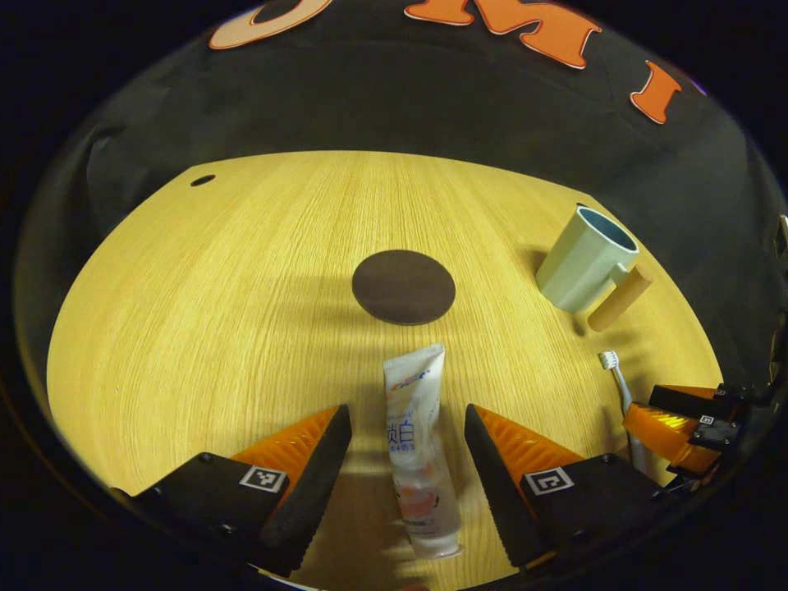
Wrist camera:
Which half of the frame is the worse place to drop a tool that must not touch the cup, left or right?
Answer: right
Which way should I slide the crop box to centre the cup, left or right?
Answer: right
